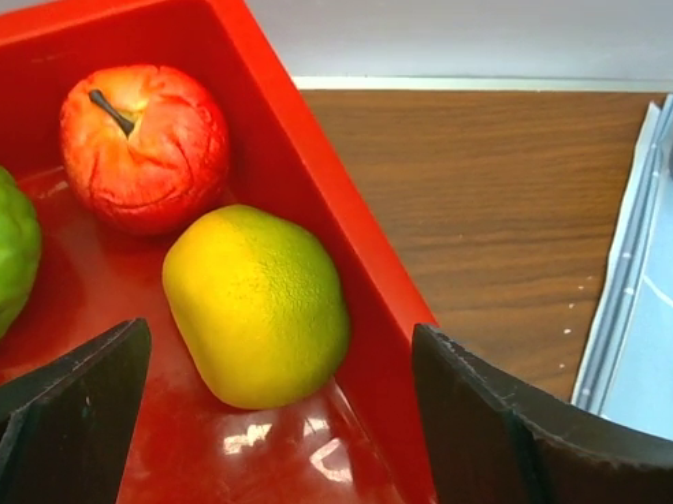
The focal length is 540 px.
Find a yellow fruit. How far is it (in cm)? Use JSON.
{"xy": [252, 287], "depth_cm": 17.0}
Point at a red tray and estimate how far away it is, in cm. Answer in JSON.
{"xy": [316, 485], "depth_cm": 21.9}
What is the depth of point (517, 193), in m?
0.292
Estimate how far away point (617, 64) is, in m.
0.332
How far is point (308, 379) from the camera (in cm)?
17.9
